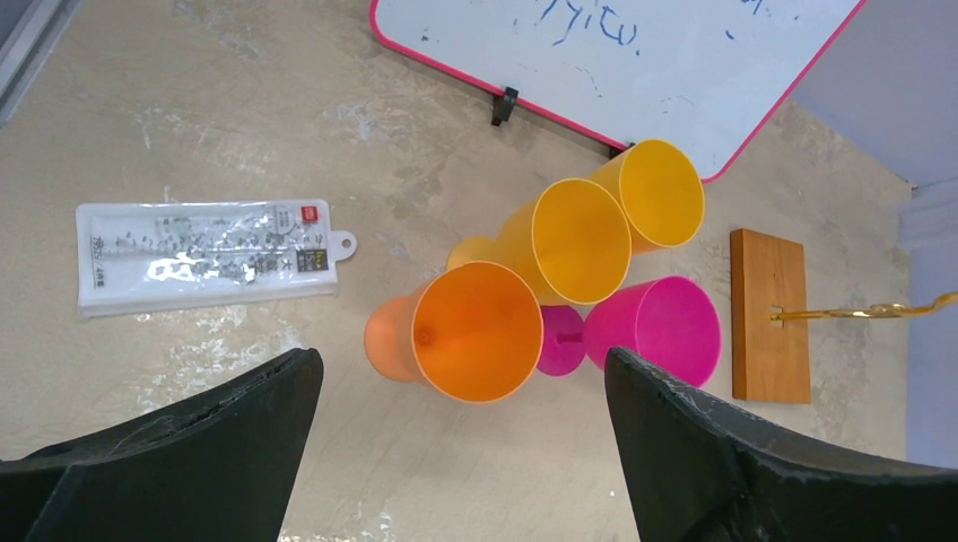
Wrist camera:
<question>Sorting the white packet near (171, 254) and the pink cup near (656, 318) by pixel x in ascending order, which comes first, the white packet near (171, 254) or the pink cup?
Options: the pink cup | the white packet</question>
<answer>the white packet</answer>
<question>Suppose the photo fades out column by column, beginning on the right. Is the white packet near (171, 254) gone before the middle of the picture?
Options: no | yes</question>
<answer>no</answer>
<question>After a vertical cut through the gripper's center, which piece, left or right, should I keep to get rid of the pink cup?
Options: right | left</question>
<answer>left</answer>
